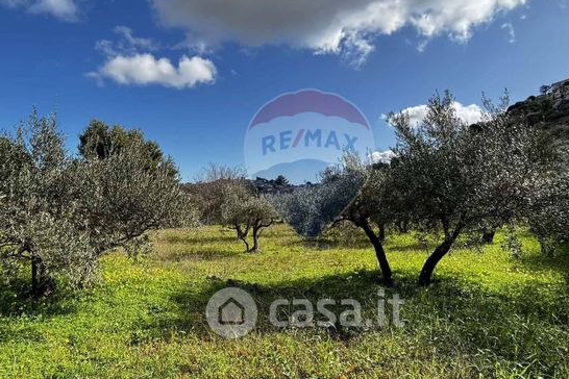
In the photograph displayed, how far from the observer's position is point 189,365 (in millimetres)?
6659

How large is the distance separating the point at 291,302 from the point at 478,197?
617 cm

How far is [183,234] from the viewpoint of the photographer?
34805 millimetres

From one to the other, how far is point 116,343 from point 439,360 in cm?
668

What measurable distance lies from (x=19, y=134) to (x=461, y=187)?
12954 mm

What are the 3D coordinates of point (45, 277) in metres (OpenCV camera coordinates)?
(-6.84, 2.53, 10.43)

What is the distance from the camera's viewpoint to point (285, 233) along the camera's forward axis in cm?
3621

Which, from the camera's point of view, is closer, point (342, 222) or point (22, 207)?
point (22, 207)

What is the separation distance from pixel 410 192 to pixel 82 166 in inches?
408

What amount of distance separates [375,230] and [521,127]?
71.3 feet

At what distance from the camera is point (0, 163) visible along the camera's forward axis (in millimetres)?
10422

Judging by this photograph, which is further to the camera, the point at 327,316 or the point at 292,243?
the point at 292,243

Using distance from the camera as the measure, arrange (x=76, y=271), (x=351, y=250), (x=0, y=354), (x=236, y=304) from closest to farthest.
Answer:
(x=0, y=354) → (x=76, y=271) → (x=236, y=304) → (x=351, y=250)

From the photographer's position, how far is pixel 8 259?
867 centimetres

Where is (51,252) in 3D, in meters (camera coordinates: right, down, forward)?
(-5.56, 1.51, 8.69)

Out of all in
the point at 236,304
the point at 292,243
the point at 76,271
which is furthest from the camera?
the point at 292,243

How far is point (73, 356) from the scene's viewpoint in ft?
23.3

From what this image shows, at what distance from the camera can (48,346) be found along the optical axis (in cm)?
763

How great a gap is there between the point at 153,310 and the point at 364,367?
21.7ft

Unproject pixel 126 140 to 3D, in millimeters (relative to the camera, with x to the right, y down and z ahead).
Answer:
(-15539, -4887, 35469)

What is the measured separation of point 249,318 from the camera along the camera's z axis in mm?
9280

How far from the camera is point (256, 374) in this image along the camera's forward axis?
19.9 feet

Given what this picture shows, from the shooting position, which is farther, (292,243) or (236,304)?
(292,243)
